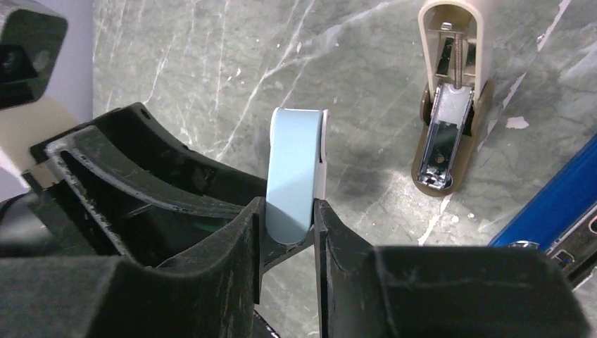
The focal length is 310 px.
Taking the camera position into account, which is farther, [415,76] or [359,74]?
[359,74]

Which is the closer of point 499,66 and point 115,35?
point 499,66

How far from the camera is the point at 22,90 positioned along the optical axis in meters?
0.14

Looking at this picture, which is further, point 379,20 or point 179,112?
point 179,112

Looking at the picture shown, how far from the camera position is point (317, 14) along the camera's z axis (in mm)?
206

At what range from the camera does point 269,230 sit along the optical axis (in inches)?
5.43

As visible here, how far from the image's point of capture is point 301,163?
0.453 ft

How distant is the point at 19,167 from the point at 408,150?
18.9cm

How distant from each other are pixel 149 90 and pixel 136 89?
0.03m

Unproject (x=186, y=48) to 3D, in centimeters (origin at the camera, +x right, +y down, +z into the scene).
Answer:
(-11.6, -11.8, 30.1)

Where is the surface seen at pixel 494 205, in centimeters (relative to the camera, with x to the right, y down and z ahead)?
(10.1, 2.0, 16.1)

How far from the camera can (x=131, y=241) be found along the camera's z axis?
132 millimetres

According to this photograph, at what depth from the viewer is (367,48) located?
189 mm

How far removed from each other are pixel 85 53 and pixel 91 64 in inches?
0.67

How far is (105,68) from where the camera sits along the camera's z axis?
16.71 inches

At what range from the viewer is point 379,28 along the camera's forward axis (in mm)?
182

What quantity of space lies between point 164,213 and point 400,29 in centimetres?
16.1

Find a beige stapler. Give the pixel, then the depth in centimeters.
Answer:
(450, 106), 14.7 centimeters
